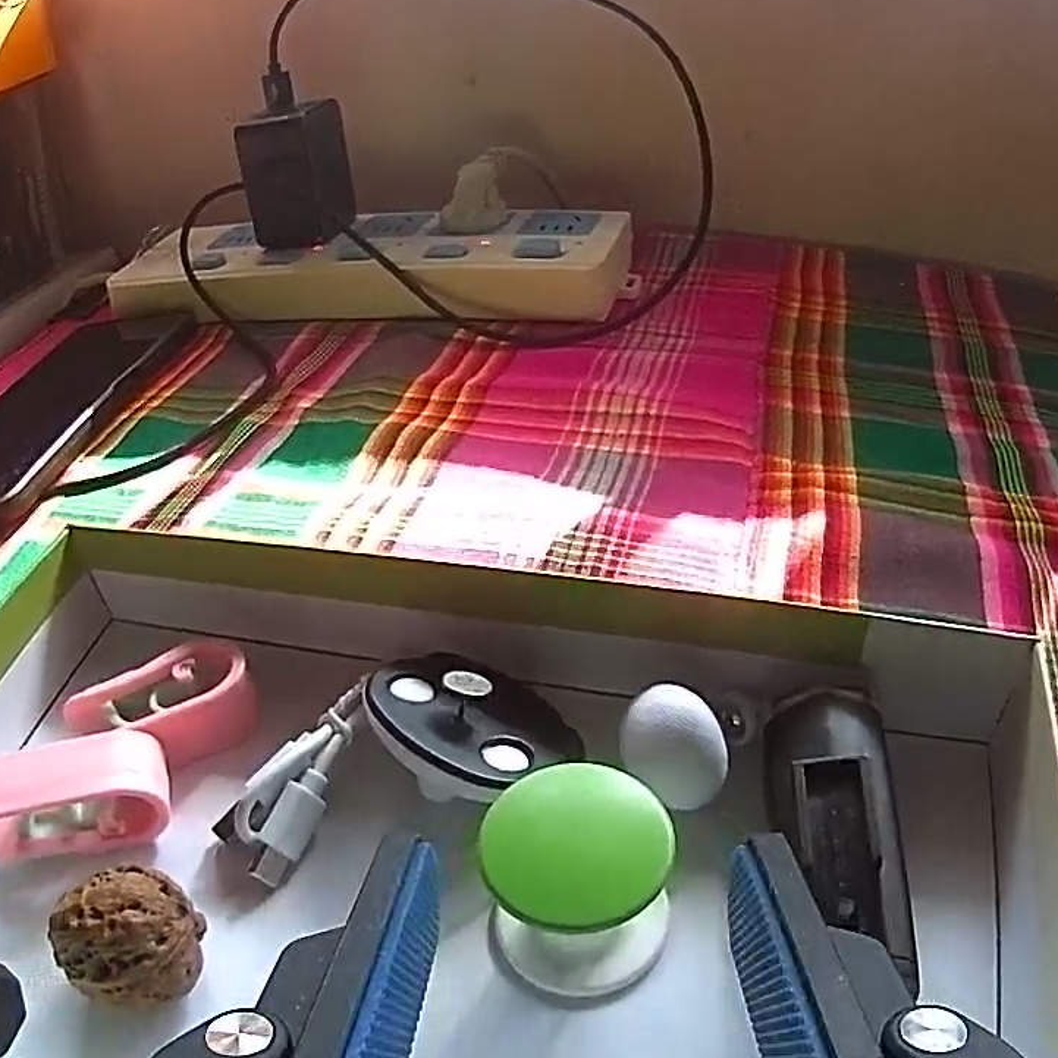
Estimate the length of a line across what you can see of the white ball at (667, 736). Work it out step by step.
True size ~ 2.4 cm
Opposite edges: (631, 704), (721, 784)
Size in pixels = sqrt((721 - 631)**2 + (784 - 704)**2) = 120 px
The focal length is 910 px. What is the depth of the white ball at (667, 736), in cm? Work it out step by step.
Depth = focal length * true size / size in pixels = 910 * 2.4 / 120 = 18.2 cm
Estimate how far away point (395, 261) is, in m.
0.355
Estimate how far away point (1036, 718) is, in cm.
16.2
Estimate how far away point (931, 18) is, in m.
0.327
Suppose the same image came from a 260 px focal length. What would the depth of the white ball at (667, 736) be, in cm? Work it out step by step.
Depth = focal length * true size / size in pixels = 260 * 2.4 / 120 = 5.2 cm
